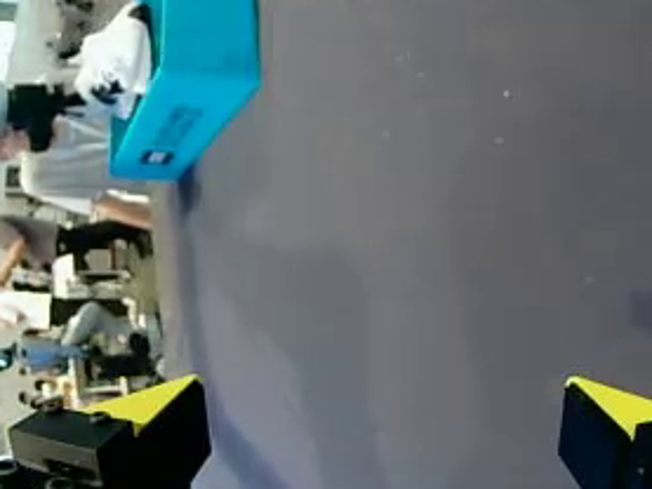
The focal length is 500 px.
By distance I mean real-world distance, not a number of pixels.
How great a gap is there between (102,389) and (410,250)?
5151 millimetres

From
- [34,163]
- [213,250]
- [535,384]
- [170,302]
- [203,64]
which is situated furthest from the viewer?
[34,163]

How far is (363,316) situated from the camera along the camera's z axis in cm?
45.6

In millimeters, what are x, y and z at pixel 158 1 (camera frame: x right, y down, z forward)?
(-314, -429, 782)

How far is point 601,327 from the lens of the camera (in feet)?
0.87

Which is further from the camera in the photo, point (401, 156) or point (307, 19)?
point (307, 19)

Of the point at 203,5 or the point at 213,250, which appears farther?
the point at 213,250

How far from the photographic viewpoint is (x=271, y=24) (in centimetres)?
60.5

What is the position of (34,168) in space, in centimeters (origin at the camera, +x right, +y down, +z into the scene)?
(-90.6, -21.3, 132.3)

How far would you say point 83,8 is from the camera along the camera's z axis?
6423 mm

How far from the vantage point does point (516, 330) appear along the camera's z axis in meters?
0.32

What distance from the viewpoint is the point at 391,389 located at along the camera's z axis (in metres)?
0.43

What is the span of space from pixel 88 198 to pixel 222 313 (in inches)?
38.29

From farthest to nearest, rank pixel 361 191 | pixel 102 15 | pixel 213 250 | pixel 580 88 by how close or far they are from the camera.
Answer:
pixel 102 15 → pixel 213 250 → pixel 361 191 → pixel 580 88

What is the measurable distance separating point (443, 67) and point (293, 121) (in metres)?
0.23

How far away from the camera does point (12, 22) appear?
19.416ft

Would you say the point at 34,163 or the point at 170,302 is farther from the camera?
the point at 34,163

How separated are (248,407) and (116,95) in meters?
0.53

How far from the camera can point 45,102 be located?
2.353 feet

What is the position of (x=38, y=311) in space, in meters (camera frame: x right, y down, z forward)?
(-2.652, 0.652, 3.985)

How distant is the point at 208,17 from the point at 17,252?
358.3 cm

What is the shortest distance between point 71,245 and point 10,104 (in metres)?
3.83

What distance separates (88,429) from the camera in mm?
81
